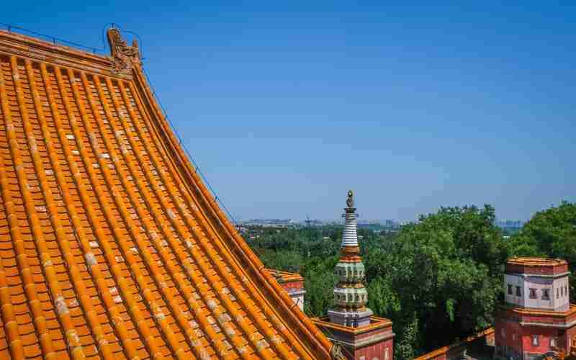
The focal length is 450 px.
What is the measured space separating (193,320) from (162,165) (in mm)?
2528

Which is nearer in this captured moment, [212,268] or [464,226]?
[212,268]

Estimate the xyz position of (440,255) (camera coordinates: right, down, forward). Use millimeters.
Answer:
(10134, 5055, 29641)

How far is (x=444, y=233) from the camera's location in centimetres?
3077

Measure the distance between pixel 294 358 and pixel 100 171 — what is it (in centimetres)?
338

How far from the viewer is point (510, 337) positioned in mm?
26250

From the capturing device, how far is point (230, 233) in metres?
6.03

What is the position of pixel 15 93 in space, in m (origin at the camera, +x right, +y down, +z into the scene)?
(-3.61, -1.15, 5.89)

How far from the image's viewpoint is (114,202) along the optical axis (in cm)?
557

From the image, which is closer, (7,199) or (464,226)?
(7,199)

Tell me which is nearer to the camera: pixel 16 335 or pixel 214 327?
pixel 16 335

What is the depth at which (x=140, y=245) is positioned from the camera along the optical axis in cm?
522

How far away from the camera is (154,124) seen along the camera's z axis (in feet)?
22.8

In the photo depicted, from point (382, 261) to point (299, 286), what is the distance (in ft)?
70.2

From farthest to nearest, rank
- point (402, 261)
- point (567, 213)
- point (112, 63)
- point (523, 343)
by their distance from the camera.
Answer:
point (567, 213), point (402, 261), point (523, 343), point (112, 63)

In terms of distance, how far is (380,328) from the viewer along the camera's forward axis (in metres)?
17.5

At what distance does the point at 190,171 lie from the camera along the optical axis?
6465 mm

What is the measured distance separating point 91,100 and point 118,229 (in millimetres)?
2394

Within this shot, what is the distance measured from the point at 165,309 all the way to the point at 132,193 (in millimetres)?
1745

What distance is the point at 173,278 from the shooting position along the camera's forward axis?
5.11 m

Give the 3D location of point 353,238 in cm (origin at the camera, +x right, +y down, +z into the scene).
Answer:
(261, 235, 1786)

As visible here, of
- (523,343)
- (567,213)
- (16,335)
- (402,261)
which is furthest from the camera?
(567,213)

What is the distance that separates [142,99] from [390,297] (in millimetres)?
26951
